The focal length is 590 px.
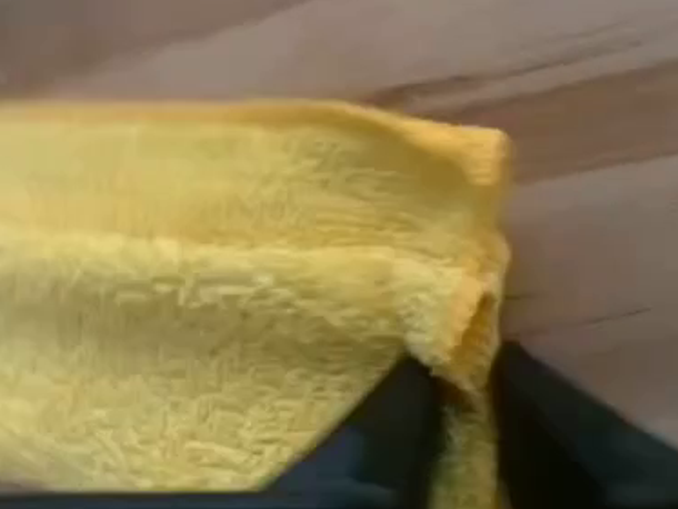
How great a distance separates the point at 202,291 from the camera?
121 mm

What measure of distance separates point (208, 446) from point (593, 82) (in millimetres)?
102

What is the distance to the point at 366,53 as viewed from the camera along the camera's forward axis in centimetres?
10.8

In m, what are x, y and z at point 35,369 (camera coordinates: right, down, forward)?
(-0.070, 0.027, 0.146)

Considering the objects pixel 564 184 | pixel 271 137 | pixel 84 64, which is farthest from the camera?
pixel 84 64

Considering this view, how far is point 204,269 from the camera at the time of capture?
121 millimetres

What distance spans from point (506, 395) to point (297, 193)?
55mm

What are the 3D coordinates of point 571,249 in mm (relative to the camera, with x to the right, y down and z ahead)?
(38, -1, 93)

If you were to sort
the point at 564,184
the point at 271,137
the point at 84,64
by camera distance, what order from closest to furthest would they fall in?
1. the point at 564,184
2. the point at 271,137
3. the point at 84,64

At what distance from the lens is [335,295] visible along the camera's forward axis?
109mm

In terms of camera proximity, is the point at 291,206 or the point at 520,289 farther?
the point at 291,206

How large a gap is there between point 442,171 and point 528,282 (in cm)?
2.4

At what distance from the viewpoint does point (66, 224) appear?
0.140 meters

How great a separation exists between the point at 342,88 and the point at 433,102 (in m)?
0.018

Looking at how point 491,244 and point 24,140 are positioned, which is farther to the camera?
point 24,140

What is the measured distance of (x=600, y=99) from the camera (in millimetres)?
90

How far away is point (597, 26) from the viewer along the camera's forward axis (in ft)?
0.294

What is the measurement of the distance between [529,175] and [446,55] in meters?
0.026

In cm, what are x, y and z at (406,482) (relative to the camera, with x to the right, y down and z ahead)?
(0.7, 2.4, 6.1)

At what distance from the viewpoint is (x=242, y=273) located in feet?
0.386

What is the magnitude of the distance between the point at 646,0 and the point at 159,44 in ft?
0.309

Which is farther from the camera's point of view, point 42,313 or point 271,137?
point 42,313

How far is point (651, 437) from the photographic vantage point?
64 mm
